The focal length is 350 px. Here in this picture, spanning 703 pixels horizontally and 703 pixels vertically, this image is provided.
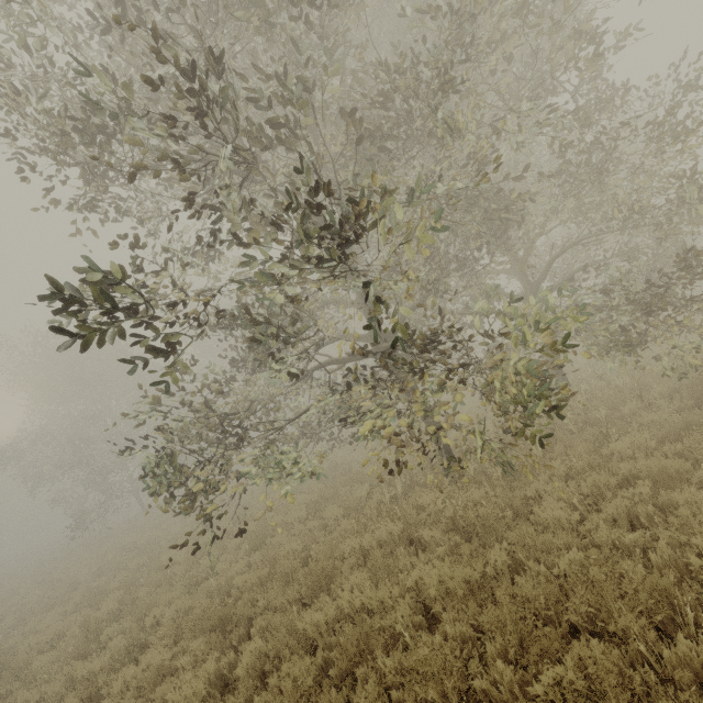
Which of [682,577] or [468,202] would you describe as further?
[468,202]

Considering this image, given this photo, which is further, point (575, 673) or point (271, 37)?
point (271, 37)

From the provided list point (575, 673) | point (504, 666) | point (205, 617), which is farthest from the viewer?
point (205, 617)

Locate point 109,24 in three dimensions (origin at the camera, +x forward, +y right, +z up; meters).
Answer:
(4.86, -3.35, 4.52)

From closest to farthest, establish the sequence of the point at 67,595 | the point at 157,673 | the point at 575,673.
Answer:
the point at 575,673 < the point at 157,673 < the point at 67,595

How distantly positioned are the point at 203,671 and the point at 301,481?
332 centimetres

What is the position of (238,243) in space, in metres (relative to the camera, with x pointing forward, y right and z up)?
(4.35, -1.39, 1.34)

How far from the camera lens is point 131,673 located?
6570 millimetres

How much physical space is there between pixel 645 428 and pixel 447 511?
15.5ft

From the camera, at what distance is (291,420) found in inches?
320

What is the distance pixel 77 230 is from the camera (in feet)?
18.4

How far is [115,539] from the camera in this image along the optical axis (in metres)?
22.8

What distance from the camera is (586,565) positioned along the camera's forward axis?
455 centimetres

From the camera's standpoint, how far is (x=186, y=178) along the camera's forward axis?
382cm

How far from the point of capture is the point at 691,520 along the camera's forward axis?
449 centimetres

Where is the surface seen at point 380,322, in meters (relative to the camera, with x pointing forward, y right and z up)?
(3.88, 0.32, 0.32)

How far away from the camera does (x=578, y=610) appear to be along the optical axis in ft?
13.0

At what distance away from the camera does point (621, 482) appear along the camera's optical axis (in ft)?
21.0

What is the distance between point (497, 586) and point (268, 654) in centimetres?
370

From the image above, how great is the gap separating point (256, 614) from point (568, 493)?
6848 mm

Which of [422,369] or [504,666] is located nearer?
[504,666]
